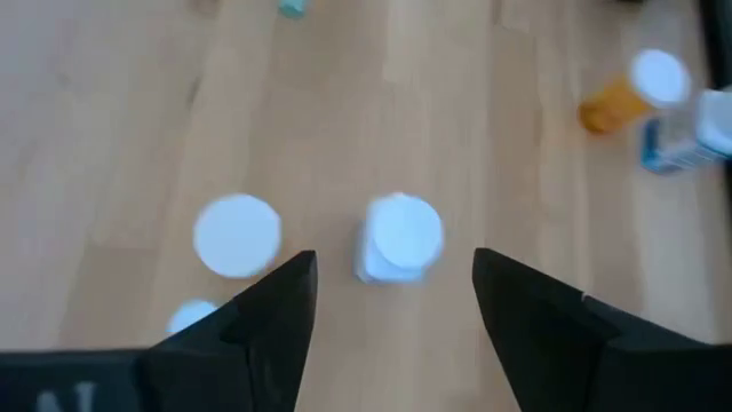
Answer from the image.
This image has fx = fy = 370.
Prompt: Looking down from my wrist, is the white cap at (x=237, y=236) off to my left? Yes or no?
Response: yes

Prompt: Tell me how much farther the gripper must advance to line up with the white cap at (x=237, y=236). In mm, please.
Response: 84 mm

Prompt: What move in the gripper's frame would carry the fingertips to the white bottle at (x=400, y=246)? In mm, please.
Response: 8 mm right / 34 mm down / 79 mm forward

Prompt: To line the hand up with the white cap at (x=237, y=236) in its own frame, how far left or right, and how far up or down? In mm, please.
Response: 80 mm left / 31 mm down

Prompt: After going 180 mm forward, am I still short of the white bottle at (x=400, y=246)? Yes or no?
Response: no

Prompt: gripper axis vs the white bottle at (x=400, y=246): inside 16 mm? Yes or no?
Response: no

